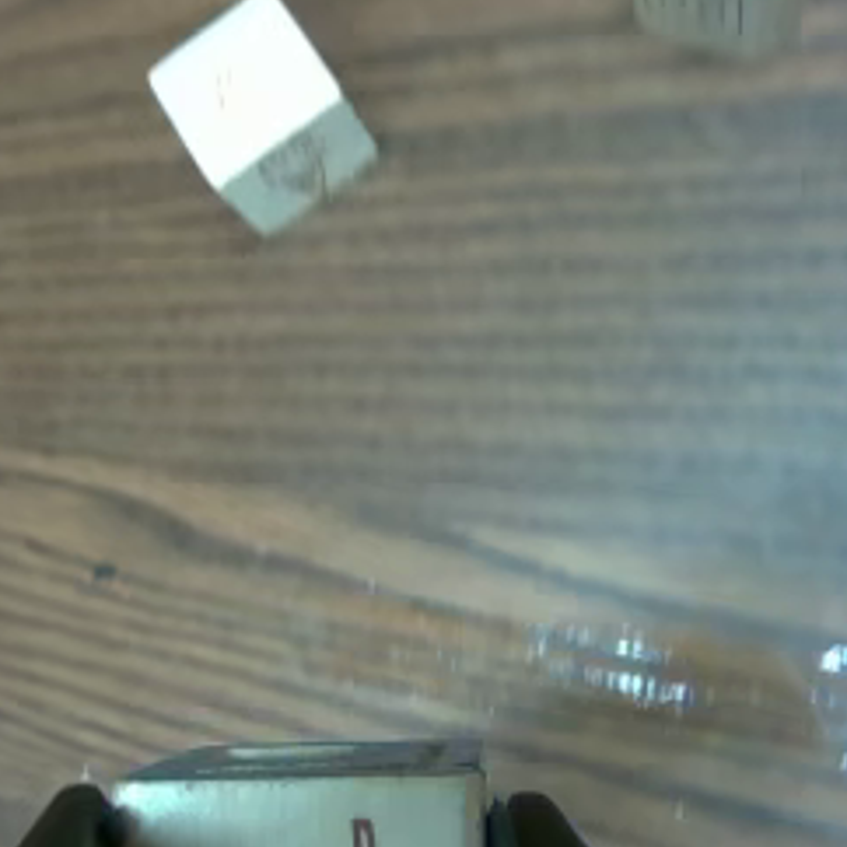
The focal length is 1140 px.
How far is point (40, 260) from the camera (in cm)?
26.0
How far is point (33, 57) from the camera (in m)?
0.27
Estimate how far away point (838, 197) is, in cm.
20.7
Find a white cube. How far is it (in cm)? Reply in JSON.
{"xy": [250, 92], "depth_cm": 21.7}
